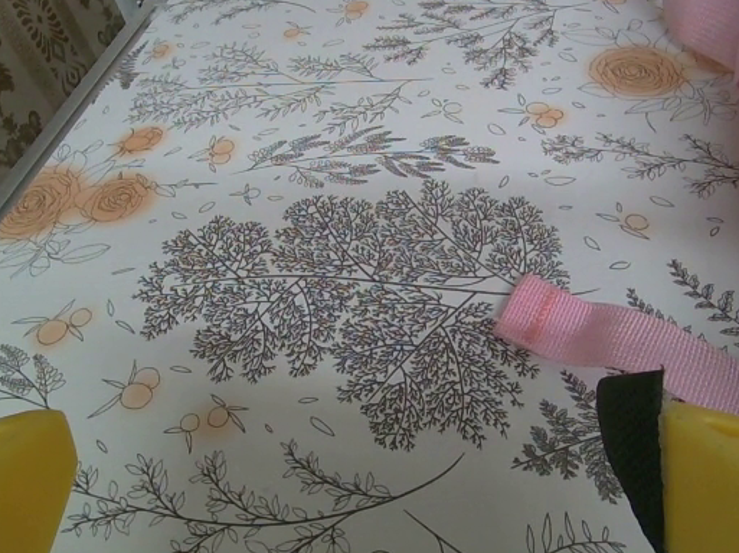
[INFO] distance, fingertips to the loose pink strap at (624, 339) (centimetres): 11.4
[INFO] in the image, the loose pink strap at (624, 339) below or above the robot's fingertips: above
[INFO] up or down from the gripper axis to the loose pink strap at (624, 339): down
